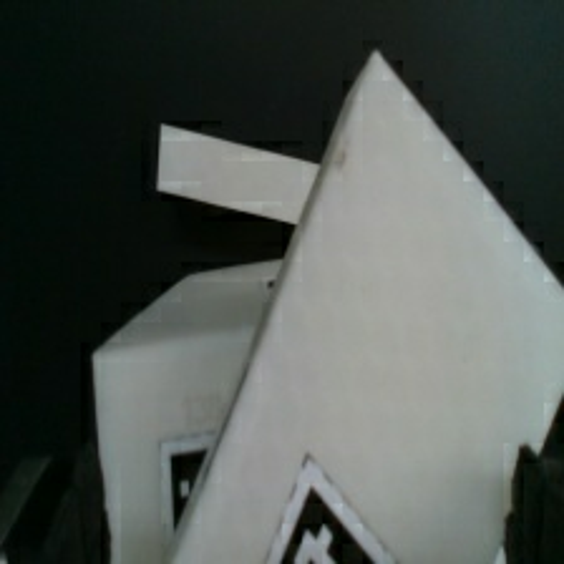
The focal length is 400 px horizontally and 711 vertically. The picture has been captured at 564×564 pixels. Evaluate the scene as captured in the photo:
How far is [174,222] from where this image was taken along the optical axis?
0.835 feet

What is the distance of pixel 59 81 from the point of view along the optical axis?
0.249 m

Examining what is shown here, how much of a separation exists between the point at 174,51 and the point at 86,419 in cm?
14.6

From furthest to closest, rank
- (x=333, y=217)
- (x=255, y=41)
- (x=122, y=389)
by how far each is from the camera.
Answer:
(x=255, y=41) > (x=122, y=389) > (x=333, y=217)

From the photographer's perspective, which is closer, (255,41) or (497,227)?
(497,227)

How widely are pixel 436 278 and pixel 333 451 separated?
0.099ft

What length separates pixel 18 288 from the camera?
255mm

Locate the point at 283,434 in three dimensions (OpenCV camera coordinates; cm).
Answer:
(-0.1, 1.9, 8.5)

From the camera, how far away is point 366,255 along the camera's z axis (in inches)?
3.29

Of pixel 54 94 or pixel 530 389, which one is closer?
pixel 530 389

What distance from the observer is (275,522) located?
8.6 centimetres

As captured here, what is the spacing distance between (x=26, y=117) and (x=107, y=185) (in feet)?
0.179

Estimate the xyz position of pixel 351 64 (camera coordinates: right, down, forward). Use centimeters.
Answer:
(4.1, -7.5, 25.0)

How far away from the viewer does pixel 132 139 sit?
0.252 metres

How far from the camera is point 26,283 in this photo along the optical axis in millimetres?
255

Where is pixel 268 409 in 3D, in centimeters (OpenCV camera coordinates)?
(-0.4, 1.6, 8.4)

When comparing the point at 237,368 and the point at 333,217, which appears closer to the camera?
the point at 333,217

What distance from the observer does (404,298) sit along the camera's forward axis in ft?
0.277

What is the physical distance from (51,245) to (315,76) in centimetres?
17.8

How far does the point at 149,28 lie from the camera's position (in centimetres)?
24.8

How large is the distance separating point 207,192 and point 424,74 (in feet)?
0.463

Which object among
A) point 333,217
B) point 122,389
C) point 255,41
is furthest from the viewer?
point 255,41

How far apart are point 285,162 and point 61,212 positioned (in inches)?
5.78
